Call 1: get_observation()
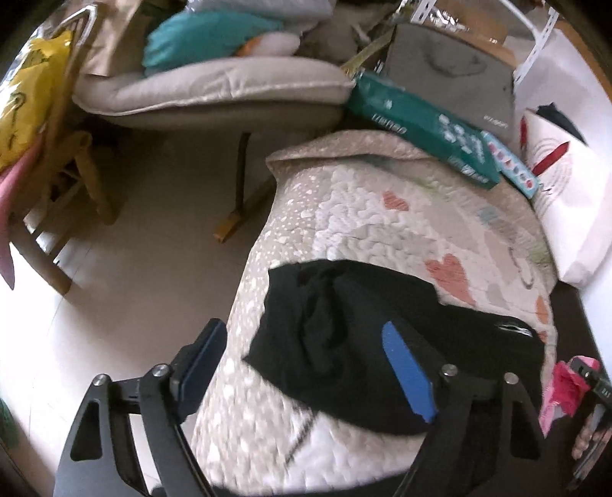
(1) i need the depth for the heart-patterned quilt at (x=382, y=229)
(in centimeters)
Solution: 26.4
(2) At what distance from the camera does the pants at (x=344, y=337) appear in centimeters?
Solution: 18.1
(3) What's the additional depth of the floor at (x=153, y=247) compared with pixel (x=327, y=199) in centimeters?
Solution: 23.8
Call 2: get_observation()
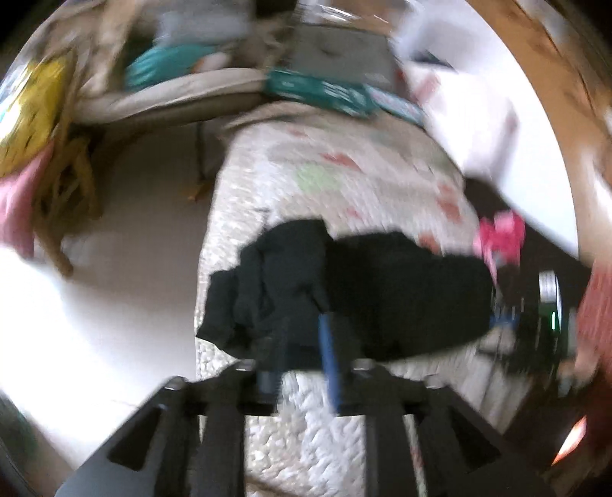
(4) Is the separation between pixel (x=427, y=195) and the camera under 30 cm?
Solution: No.
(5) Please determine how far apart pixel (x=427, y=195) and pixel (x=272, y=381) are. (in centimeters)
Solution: 56.8
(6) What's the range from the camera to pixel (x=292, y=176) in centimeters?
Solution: 38.6
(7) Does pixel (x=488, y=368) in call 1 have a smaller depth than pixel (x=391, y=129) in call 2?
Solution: Yes.
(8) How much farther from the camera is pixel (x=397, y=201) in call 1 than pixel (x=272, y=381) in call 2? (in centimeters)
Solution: 22.9
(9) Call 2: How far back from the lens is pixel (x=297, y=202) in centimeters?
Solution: 35.1
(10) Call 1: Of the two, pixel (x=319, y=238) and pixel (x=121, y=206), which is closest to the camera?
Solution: pixel (x=319, y=238)
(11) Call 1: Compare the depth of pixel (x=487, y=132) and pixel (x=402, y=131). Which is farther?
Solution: pixel (x=487, y=132)
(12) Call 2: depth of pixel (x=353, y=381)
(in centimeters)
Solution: 7.2
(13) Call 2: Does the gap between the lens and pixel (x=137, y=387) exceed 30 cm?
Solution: Yes.
